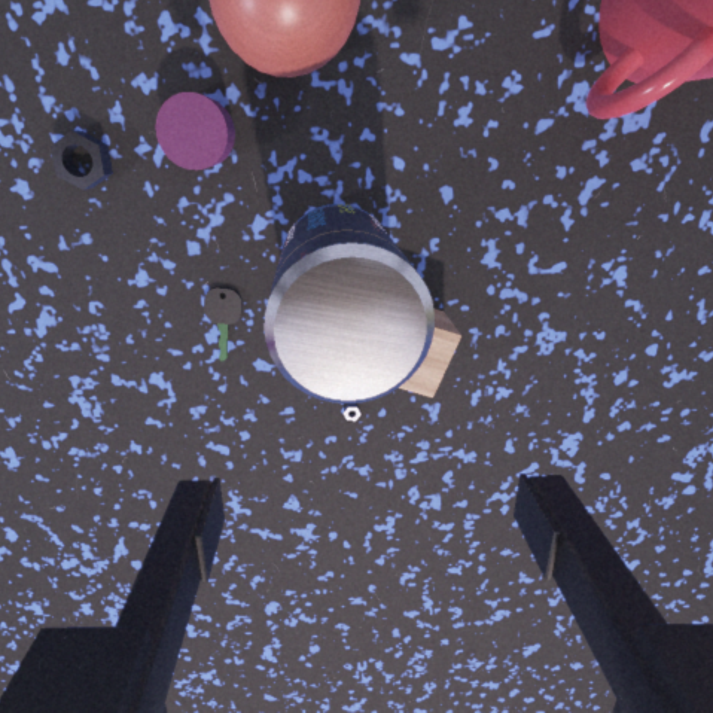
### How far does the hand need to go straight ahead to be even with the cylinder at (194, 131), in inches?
Roughly 6 inches ahead of the tips.

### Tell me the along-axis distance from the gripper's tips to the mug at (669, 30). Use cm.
13 centimetres or so.

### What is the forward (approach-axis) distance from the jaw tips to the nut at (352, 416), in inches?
7 inches or so.

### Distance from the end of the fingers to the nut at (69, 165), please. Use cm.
Close to 24 centimetres.

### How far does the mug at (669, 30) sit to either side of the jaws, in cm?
Best guess: 13 centimetres to the right.

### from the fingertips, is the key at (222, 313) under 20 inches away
Yes.

